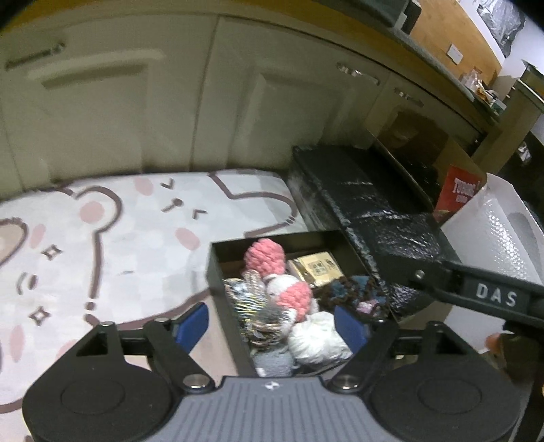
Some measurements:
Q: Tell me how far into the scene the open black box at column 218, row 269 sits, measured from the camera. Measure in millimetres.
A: 264 mm
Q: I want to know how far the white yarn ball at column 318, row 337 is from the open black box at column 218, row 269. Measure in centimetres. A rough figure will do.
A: 13 cm
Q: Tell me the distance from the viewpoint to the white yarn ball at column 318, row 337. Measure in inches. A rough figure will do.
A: 9 in
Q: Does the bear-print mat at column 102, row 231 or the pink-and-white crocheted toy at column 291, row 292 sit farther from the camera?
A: the bear-print mat
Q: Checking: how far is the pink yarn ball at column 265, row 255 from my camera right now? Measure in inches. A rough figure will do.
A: 12 in
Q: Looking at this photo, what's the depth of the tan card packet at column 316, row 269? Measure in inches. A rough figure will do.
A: 14 in
